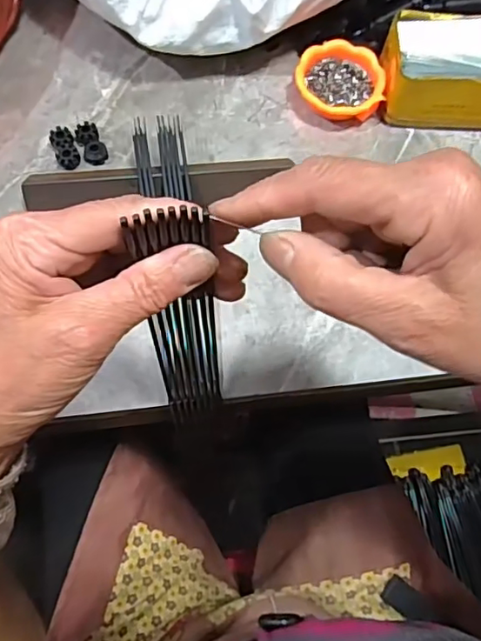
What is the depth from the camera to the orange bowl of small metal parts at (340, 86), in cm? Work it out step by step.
Opposite edges: (293, 81), (386, 81)
Actual size across the line of sight ≈ 8.2 cm
Size in pixels = 386 - 293 = 93 px
Focal length ≈ 570 px
Depth = focal length · actual size / size in pixels = 570 · 8.2 / 93 = 50.3 cm
